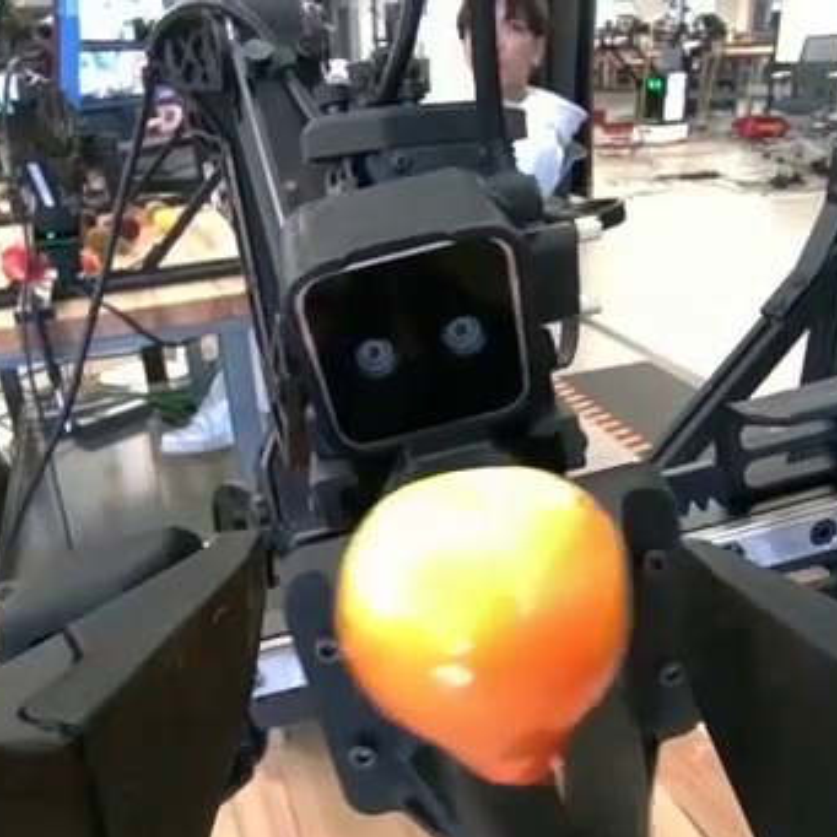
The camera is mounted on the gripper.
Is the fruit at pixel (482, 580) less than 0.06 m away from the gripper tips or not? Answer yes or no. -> yes
